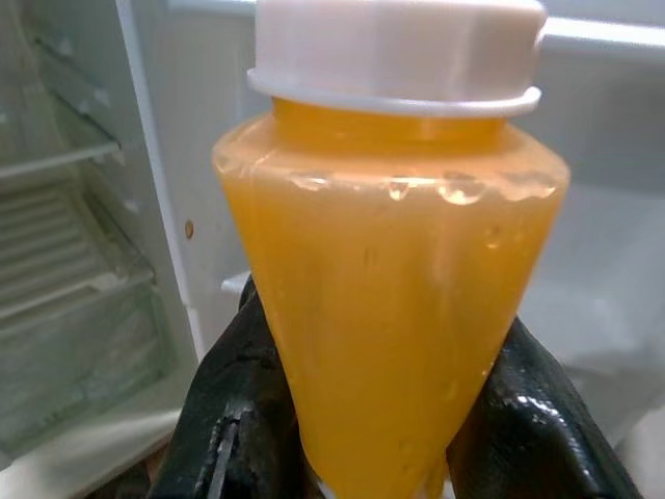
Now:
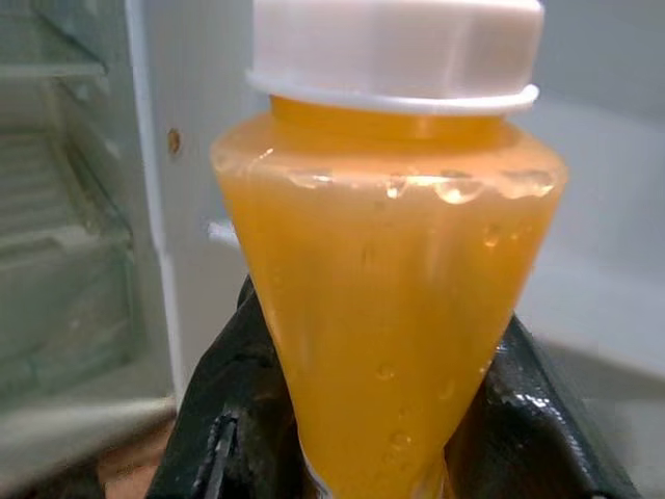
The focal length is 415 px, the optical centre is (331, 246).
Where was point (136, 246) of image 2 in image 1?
[160, 282]
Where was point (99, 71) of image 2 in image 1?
[115, 148]
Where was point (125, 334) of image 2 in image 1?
[156, 354]
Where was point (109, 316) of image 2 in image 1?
[141, 341]
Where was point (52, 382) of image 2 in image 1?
[100, 401]
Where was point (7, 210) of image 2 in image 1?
[49, 265]
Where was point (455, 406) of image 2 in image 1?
on the gripper
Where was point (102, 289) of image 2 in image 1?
[133, 320]
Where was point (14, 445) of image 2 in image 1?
[77, 457]
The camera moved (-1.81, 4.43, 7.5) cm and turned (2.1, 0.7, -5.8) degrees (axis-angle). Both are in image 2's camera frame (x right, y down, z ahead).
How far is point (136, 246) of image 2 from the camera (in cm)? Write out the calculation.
In image 1: (160, 282)
Lens distortion: small
Without the rotation = (160, 282) rotated by (-2.1, -0.7, 5.8) degrees = (150, 280)
Shift in y = 280 − 246 = 34 px
Pixels from centre = 280 − 246 = 34 px
Depth = (focal length × move down − pixels from centre × move ahead) / shift = (415 × 4.43 − 34 × 7.5) / 34 = (1838.45 − 255) / 34 = 1583.45 / 34 = 46.6 cm
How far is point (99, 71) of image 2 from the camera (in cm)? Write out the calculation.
In image 1: (115, 148)
Lens distortion: small
Without the rotation = (115, 148) rotated by (-2.1, -0.7, 5.8) degrees = (121, 142)
Shift in y = 142 − 71 = 71 px
Pixels from centre = 142 − 246 = -104 px
Depth = (focal length × move down − pixels from centre × move ahead) / shift = (415 × 4.43 − (-104) × 7.5) / 71 = (1838.45 − (-780)) / 71 = 2618.45 / 71 = 36.9 cm
